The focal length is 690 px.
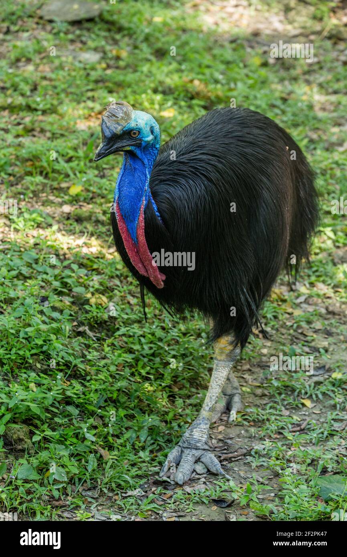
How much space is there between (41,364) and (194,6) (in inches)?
265

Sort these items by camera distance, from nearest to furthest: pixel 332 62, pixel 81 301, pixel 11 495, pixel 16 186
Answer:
pixel 11 495
pixel 81 301
pixel 16 186
pixel 332 62

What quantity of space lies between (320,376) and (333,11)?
6672 millimetres

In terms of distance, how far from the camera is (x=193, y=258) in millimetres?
3836

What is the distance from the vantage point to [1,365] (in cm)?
407

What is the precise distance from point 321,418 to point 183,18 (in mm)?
6163

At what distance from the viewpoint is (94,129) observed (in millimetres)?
6551

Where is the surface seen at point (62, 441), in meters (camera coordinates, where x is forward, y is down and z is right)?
(3.87, 0.91, -0.62)

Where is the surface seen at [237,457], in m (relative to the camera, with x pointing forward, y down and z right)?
(4.21, 1.10, 0.39)

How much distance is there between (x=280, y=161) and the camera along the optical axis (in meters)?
4.30

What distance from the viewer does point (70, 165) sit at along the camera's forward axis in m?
6.02

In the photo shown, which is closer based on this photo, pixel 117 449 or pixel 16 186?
pixel 117 449

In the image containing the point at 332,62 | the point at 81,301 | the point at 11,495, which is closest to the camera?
the point at 11,495

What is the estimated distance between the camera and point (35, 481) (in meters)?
3.61

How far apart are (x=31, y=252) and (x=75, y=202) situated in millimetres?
937

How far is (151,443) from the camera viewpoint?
13.9 ft

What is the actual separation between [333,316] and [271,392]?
1064mm

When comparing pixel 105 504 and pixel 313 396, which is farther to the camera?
pixel 313 396

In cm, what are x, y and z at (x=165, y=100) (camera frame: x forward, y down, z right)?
(714, -185, -9)

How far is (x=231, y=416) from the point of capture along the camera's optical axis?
4.54 metres

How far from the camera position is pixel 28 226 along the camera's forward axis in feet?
17.5

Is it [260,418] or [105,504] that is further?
[260,418]

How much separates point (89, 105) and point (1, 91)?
940 mm
